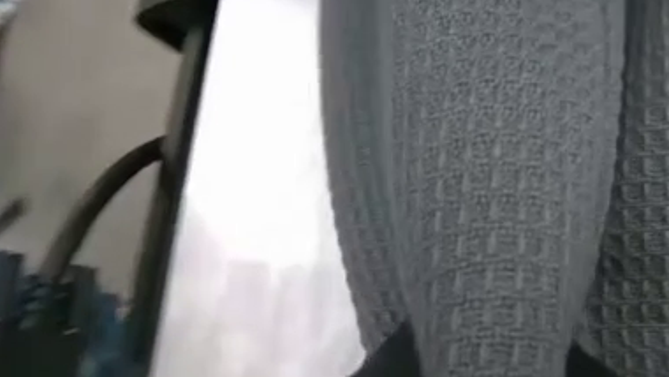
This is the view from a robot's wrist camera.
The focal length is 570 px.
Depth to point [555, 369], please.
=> The estimated depth of point [555, 369] from the camera is 6.9 cm.
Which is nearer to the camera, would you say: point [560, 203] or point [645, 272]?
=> Of point [560, 203] and point [645, 272], the shallower in depth is point [560, 203].
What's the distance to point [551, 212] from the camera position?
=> Point [551, 212] has a depth from the camera of 8.1 cm.
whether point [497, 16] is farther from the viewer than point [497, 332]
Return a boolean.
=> True
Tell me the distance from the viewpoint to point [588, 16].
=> The camera sees point [588, 16] at a depth of 10.4 cm.
